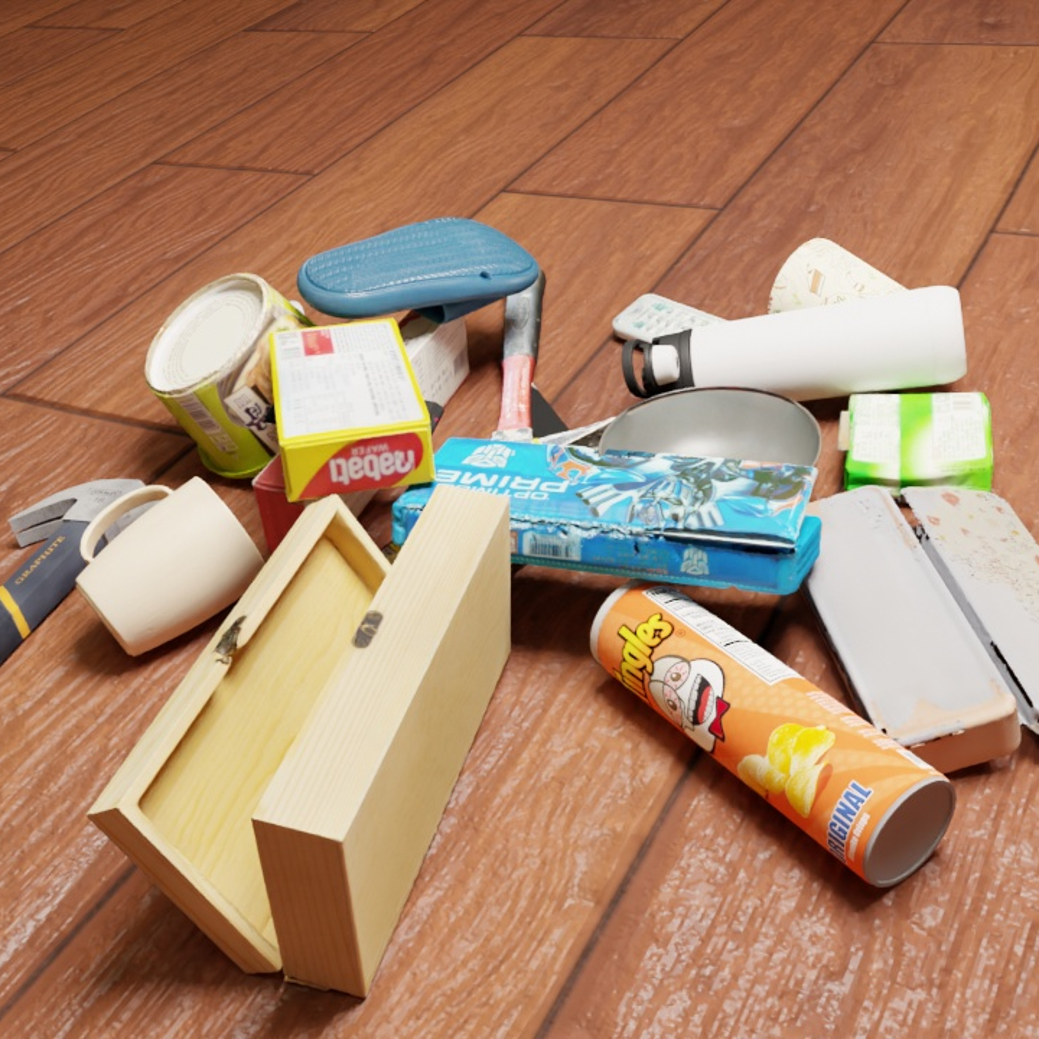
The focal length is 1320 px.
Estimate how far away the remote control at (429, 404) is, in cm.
92.2
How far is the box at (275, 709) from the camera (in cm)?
70.1
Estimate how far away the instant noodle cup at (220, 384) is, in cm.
101.2
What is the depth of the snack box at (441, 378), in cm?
99.3
